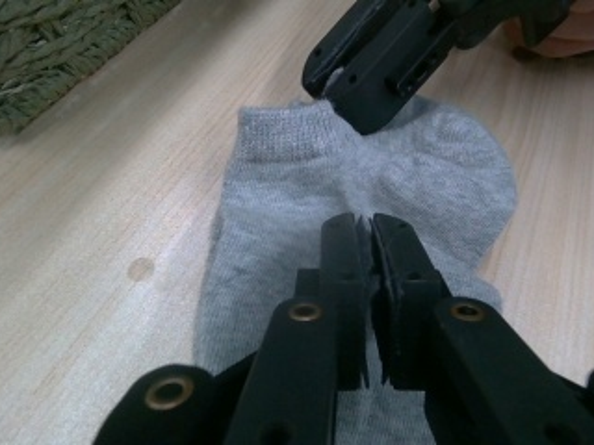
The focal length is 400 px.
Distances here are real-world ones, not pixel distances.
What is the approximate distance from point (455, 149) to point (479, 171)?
0.034 feet

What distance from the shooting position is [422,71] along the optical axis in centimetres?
11.3

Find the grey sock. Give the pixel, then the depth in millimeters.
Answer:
(284,203), 103 millimeters

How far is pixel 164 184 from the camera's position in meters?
0.117

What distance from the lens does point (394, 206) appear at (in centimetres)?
11.2

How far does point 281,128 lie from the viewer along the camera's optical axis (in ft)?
0.348

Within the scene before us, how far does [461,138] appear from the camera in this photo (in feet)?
0.419

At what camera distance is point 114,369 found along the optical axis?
93mm

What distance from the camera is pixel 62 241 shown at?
105 mm

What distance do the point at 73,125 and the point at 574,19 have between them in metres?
0.180

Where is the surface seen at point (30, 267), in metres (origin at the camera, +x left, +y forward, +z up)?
(0.063, 0.100, -0.011)

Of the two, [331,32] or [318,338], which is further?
[331,32]

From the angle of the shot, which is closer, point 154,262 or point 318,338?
point 318,338

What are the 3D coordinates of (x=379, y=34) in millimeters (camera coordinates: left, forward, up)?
(-23, 109, 52)

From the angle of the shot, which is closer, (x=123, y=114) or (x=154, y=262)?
(x=154, y=262)

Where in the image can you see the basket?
(15, 56)

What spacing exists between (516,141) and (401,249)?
0.107 metres

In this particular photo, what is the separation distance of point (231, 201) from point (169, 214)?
0.070ft

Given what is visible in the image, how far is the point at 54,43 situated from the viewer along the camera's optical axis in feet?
0.368
